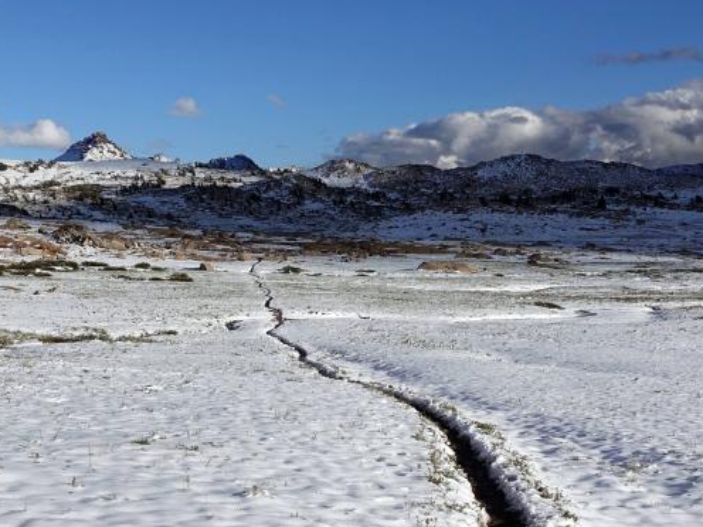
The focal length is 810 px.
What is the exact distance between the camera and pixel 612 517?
15007 millimetres

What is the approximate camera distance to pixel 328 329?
4813cm

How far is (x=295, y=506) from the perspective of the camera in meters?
12.9

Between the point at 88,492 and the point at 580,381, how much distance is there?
2176cm

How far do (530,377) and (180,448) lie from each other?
17812mm

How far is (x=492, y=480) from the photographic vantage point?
56.0 feet

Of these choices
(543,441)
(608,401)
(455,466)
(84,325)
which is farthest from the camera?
(84,325)

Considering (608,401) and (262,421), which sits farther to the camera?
(608,401)

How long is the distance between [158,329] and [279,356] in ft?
38.0

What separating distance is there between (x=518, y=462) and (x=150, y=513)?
9.17 meters

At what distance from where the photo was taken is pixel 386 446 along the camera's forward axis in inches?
714

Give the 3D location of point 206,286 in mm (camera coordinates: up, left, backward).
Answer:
(-2391, 14269, -78175)

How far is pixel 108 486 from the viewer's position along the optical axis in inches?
508

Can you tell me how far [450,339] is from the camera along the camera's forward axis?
43.5 meters

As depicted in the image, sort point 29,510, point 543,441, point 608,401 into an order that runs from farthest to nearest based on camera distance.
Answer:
point 608,401
point 543,441
point 29,510

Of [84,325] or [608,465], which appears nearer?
[608,465]

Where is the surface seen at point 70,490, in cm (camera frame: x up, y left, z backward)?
(-370, 455, -1244)

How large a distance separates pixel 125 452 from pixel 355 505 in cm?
493

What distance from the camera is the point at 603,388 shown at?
28.9 metres

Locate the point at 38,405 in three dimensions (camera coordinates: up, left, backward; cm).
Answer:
(-361, 790, -1948)

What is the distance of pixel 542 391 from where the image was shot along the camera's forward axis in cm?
2781

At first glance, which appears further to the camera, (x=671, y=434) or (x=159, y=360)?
(x=159, y=360)

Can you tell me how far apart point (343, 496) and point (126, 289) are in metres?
58.7
